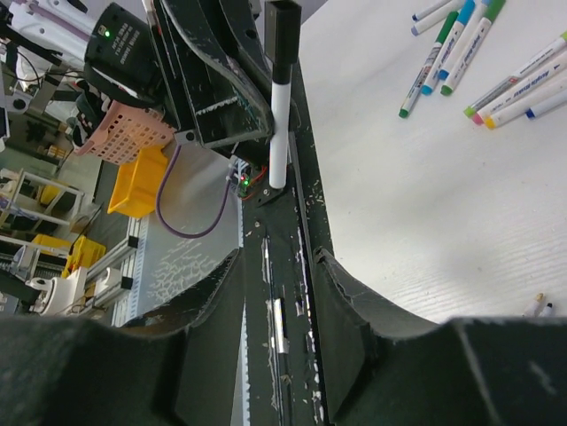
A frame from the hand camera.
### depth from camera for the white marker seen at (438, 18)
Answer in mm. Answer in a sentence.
The z-distance from the camera to the white marker seen at (438, 18) is 438 mm.

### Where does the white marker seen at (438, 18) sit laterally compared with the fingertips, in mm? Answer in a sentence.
The left/right displacement of the white marker seen at (438, 18) relative to the tool tip is 201 mm to the right.

